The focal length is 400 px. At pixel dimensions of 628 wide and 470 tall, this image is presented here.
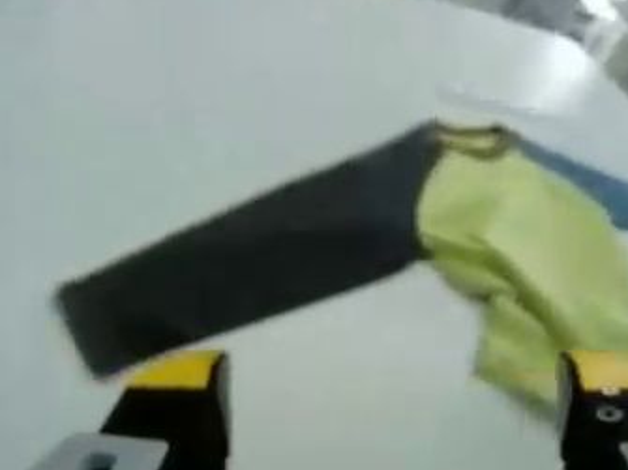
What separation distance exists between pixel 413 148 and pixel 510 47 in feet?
2.078

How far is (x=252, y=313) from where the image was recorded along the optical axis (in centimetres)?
30.5

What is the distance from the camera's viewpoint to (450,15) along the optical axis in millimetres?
897

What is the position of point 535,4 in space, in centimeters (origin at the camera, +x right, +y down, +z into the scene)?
(136.2, -146.4, 194.6)

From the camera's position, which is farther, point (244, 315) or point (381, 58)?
point (381, 58)

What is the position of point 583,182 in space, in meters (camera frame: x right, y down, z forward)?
(0.395, -0.071, 0.490)

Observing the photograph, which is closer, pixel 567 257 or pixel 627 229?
pixel 567 257

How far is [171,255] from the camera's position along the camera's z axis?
0.324 m

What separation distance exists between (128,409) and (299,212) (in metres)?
0.300

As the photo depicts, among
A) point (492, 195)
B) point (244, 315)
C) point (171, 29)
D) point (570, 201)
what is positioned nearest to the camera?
point (244, 315)

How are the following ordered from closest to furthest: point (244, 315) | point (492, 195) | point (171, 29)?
point (244, 315)
point (492, 195)
point (171, 29)

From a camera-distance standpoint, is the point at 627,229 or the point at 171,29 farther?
the point at 171,29

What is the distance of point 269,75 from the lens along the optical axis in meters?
0.531

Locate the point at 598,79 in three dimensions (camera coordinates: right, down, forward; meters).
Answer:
(0.793, -0.431, 0.855)

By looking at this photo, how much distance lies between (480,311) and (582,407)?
0.279m

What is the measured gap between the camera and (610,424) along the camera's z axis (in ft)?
0.202

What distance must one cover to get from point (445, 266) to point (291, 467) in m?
0.222

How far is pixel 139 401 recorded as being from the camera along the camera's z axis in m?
0.088

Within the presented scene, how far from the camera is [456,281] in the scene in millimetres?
345

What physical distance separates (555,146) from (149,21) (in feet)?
2.411

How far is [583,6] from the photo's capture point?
200.0 cm

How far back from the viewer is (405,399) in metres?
0.276

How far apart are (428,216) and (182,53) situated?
43.1 centimetres
